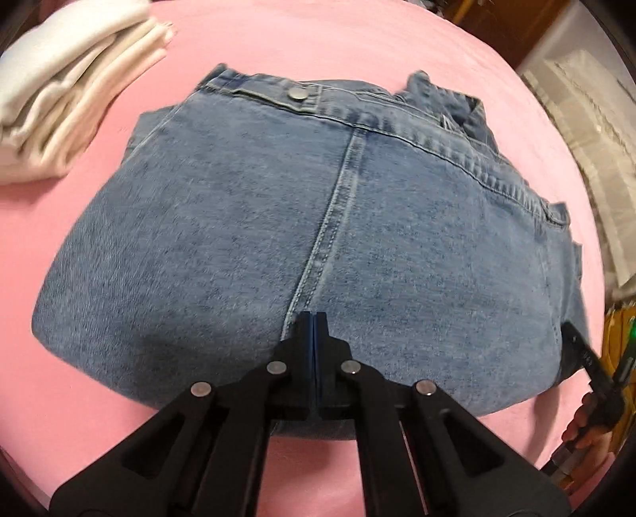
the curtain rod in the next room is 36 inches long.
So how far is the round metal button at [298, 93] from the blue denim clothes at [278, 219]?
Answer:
About 125mm.
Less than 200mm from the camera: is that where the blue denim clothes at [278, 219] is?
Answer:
Yes.
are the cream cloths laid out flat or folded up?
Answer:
they're folded up in a stack.
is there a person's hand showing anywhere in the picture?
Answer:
yes, part of a hand is showing.
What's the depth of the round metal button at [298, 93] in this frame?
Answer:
About 176mm.
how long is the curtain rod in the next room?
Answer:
36 inches
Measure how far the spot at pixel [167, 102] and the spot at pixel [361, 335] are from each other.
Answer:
About 270mm.
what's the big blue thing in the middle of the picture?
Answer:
a denim garment
